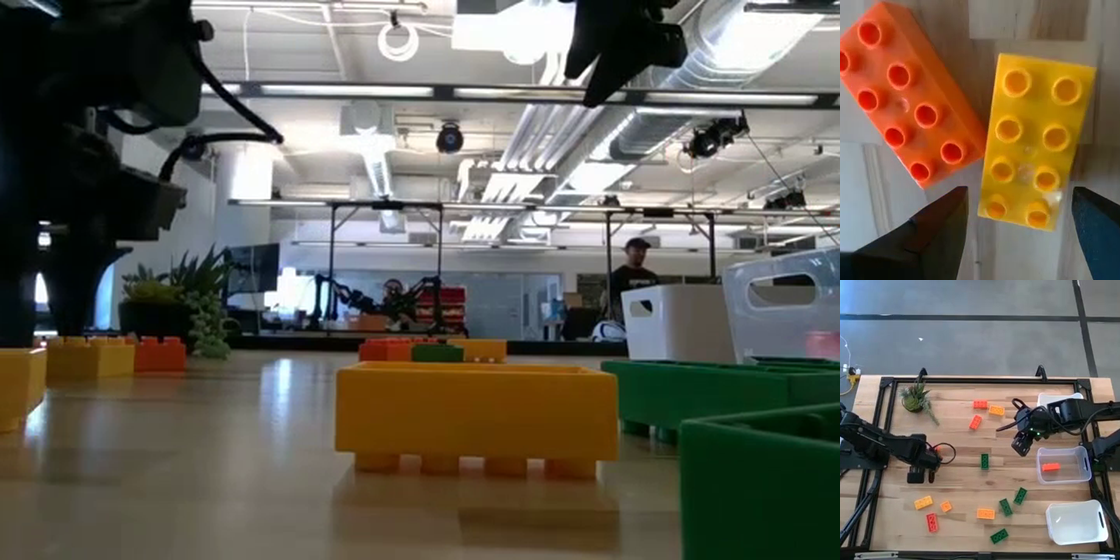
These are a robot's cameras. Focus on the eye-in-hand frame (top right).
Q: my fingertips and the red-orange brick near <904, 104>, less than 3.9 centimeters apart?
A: no
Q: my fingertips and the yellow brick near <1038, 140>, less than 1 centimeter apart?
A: no
